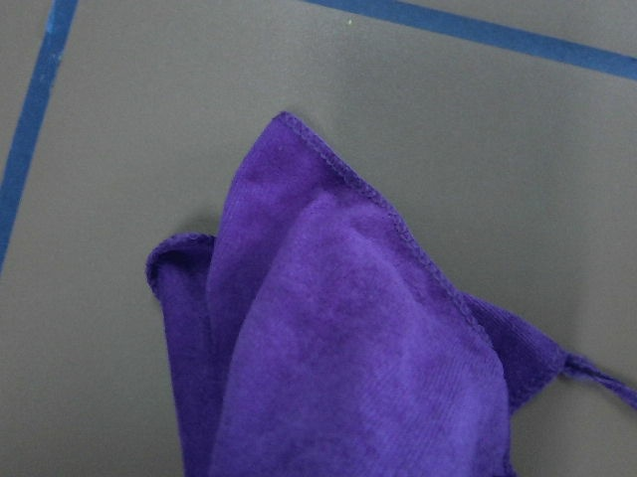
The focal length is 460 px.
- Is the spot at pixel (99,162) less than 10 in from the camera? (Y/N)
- Y
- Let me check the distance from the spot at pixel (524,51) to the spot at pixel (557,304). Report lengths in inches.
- Approximately 4.4 in
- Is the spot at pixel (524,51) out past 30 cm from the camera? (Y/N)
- N
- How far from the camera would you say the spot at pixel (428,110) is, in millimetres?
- Approximately 200 mm
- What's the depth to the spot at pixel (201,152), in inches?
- Approximately 7.7 in
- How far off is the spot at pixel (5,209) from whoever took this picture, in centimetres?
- Approximately 19.0 cm
